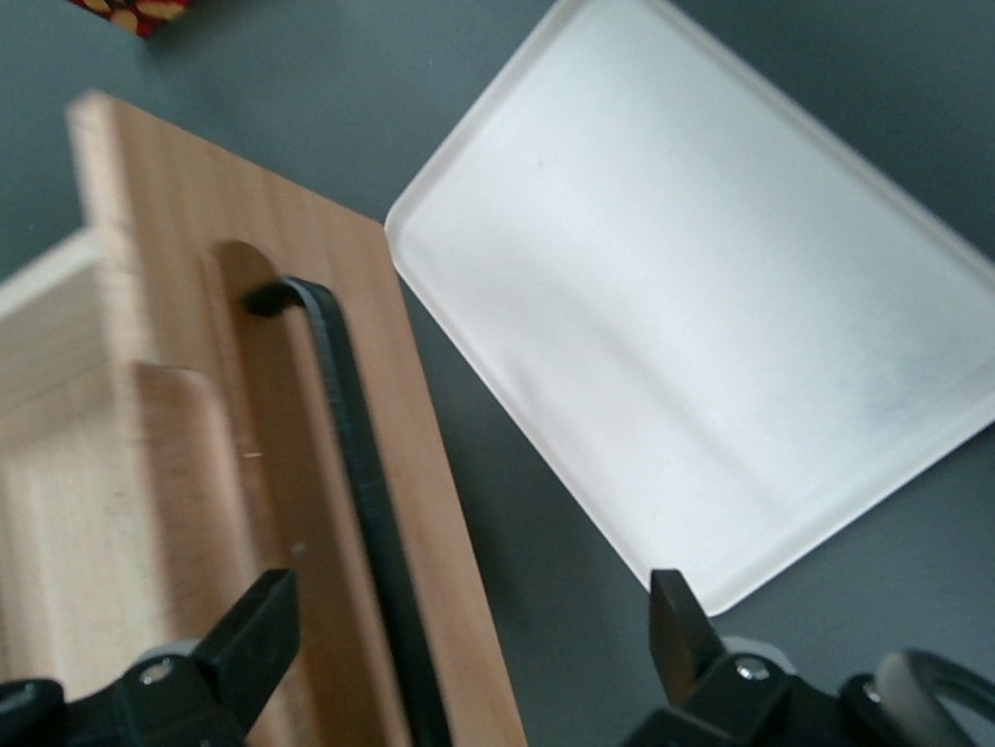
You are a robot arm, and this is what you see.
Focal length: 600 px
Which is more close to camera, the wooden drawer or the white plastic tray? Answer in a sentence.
The wooden drawer is closest.
